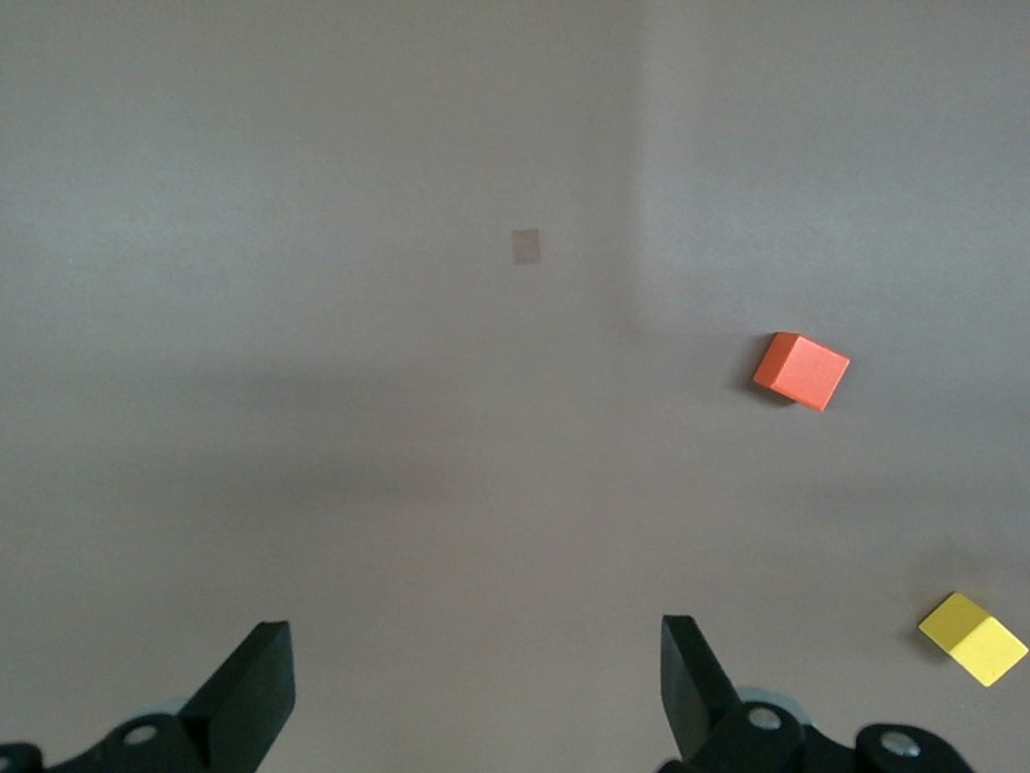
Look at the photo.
Seen from the reverse side of a transparent slide of this photo, which side of the yellow cube near <972, 638> is the orange cube near <799, 369> on: right or left? Answer: right
Would light from a torch held at the orange cube near <799, 369> have to travel right or left across the picture to reach the yellow cube near <972, 638>? Answer: right
